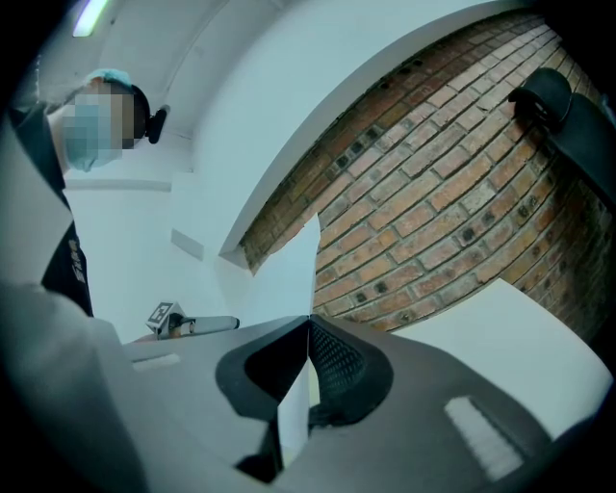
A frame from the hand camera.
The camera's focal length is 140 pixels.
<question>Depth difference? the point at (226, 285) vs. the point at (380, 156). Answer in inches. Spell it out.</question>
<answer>Twelve inches.</answer>
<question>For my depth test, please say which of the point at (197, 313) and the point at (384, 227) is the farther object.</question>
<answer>The point at (197, 313).</answer>
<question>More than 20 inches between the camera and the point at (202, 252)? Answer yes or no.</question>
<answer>Yes.</answer>
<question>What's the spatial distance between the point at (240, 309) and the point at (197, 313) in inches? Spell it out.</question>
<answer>Ten inches.</answer>
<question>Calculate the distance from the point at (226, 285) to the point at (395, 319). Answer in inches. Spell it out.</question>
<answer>Thirty inches.</answer>
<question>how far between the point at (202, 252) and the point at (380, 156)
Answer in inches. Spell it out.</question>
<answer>Thirty-eight inches.</answer>
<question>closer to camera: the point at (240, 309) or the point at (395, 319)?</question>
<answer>The point at (395, 319).</answer>
